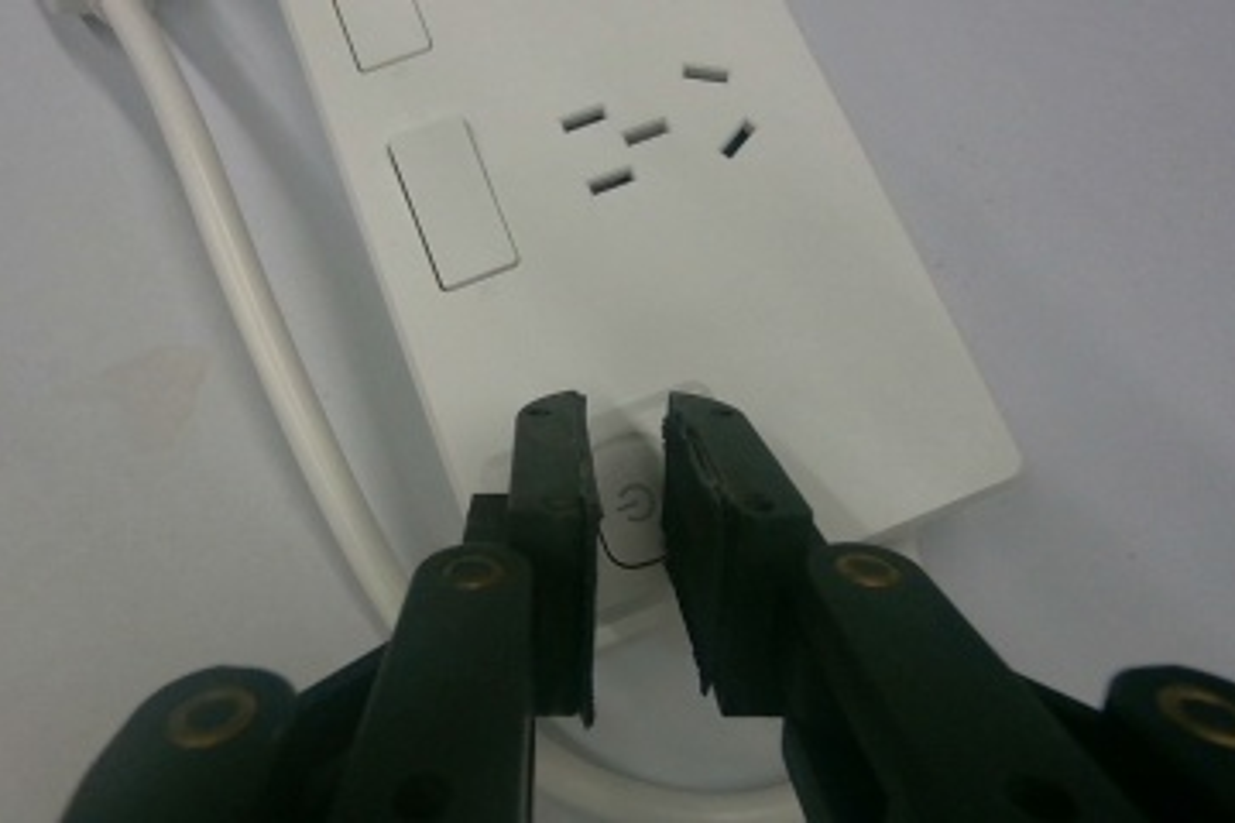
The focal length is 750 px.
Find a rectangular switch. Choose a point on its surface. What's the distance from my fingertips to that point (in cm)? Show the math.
Where the fingertips would meet: at (617, 453), depth ~ 11.2 cm
Rectangular switch: at (451, 204), depth ~ 12.5 cm
Ahead = object depth - fingertip depth = 12.5 - 11.2 = 1.3 cm
Right of the fingertips ~ -2.7 cm
Down from the fingertips ~ -4.1 cm
Straight-line distance = sqrt(ahead**2 + right**2 + down**2) = sqrt(1.3**2 + (-2.7)**2 + (-4.1)**2) = 5.1 cm
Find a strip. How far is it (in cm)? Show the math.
Position in the image: (656, 238)
Opposite edges: (400, 331), (869, 165)
Size in pixels = sqrt((869 - 400)**2 + (331 - 165)**2) = 498 px
True size ~ 8.3 cm
Depth = focal length * true size / size in pixels = 750 * 8.3 / 498 = 12.5 cm
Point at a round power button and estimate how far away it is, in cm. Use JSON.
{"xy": [629, 502], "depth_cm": 9.5}
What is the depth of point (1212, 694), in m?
0.056
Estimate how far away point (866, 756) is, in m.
0.057
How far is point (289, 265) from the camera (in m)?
0.150
